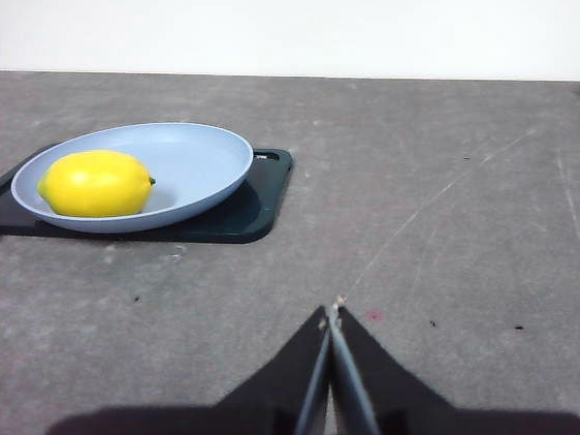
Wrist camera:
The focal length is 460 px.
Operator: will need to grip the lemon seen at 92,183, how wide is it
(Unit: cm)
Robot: Roughly 5.1 cm.
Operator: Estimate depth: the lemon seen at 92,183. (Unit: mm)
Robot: Roughly 337 mm.
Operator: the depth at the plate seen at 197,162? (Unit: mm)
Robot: Roughly 458 mm.
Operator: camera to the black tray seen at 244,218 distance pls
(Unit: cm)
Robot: Roughly 38.3 cm.
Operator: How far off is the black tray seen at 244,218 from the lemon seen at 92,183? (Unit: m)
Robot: Roughly 0.113 m.
